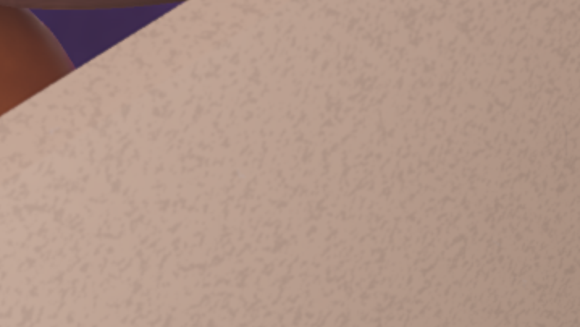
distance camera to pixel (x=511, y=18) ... 34.0 cm.
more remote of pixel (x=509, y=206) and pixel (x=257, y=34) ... Pixel (x=509, y=206).
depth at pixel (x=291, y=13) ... 30.3 cm.
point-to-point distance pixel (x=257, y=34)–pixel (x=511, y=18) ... 5.3 cm.
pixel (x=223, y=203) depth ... 31.2 cm.
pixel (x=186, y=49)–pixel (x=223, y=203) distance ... 2.5 cm.
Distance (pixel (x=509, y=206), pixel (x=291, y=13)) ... 7.4 cm.
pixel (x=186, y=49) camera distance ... 29.6 cm.
